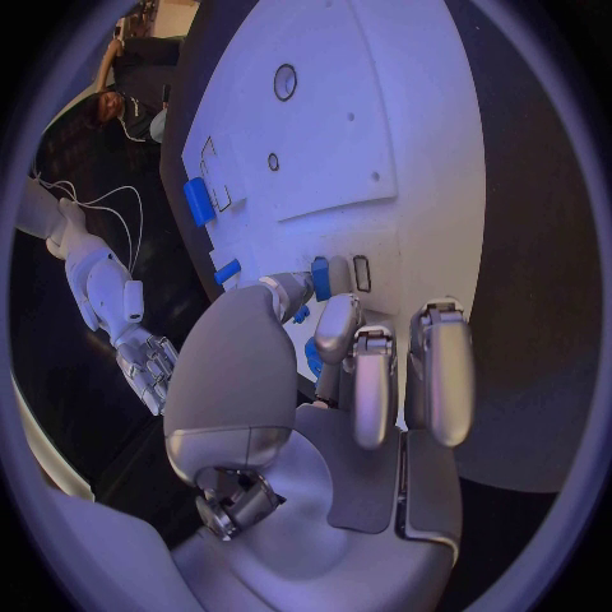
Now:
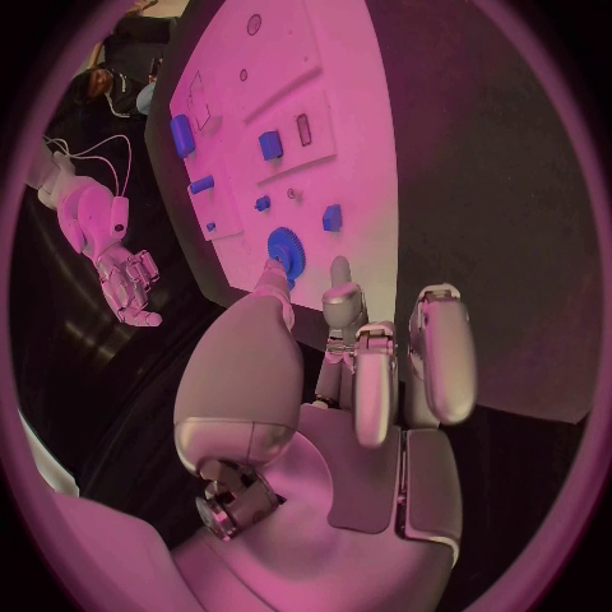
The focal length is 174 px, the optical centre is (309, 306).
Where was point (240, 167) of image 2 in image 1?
[273, 266]
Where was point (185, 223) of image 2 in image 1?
[208, 273]
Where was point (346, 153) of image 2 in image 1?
[409, 312]
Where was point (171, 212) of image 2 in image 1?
[192, 255]
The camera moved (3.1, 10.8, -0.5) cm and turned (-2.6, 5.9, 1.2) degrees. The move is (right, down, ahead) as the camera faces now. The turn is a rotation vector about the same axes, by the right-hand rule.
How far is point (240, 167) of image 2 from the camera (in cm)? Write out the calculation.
Match in image 1: (273, 266)
Lens distortion: too large to triangulate
Depth ≈ 20.0 cm
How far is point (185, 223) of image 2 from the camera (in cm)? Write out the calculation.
Match in image 1: (208, 273)
Lens distortion: too large to triangulate
Depth ≈ 41.3 cm
